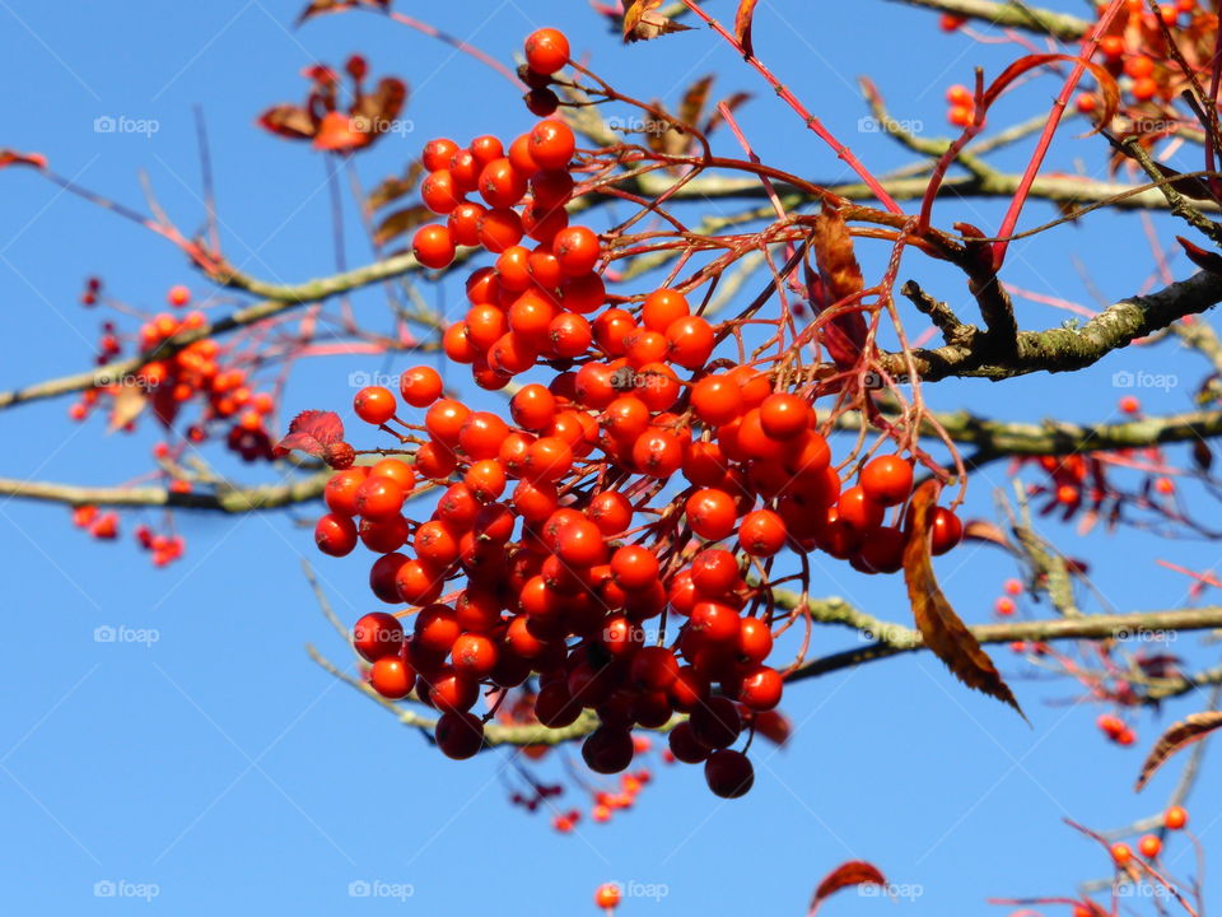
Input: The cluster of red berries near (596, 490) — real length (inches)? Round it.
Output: 6 inches, roughly.
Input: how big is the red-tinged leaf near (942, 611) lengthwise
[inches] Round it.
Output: close to 2 inches
